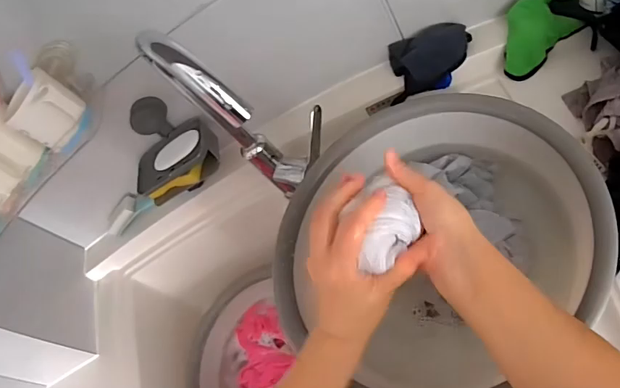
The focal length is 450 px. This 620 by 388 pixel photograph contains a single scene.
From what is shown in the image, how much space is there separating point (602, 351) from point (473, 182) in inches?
11.50

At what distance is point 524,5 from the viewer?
58.6 centimetres

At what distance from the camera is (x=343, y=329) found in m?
0.366

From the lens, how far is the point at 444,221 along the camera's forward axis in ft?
1.215

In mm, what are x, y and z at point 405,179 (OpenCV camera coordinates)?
(85, -14, 398)

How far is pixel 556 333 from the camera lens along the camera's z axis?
274mm

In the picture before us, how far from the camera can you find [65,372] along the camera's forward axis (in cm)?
79.8

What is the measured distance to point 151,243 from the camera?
2.721ft

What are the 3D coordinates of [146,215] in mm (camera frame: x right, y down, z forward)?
(-325, 28, 843)

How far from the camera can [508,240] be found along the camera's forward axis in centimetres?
46.4

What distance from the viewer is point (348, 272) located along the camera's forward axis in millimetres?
354

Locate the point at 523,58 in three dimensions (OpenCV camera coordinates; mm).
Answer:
(304, -218, 596)

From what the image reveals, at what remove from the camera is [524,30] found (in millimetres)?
589
